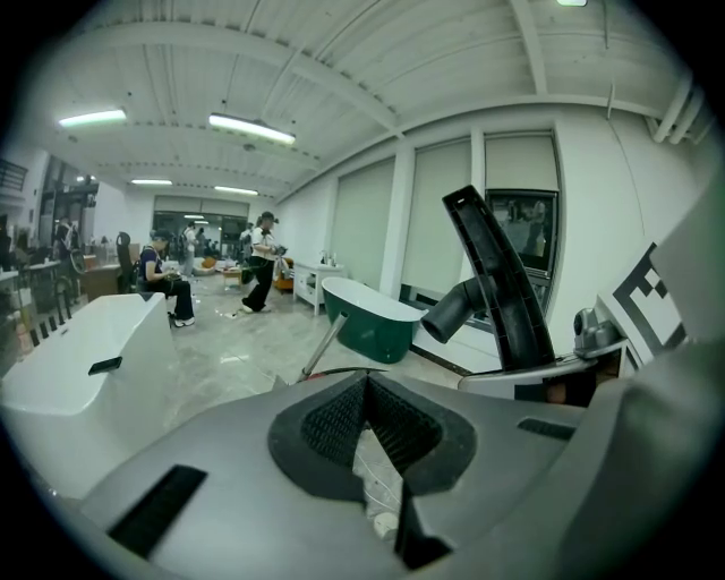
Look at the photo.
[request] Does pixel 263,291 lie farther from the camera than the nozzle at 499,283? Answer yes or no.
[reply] Yes.
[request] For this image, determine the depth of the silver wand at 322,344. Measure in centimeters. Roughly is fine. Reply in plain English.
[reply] The silver wand at 322,344 appears at a camera distance of 59 centimeters.
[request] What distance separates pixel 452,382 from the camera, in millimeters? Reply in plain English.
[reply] Pixel 452,382 is at a depth of 1395 millimeters.
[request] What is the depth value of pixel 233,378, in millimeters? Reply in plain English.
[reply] The distance between the lens and pixel 233,378 is 1062 millimeters.
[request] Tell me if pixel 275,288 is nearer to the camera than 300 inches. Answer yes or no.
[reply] Yes.
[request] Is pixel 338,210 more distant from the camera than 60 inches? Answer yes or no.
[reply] Yes.
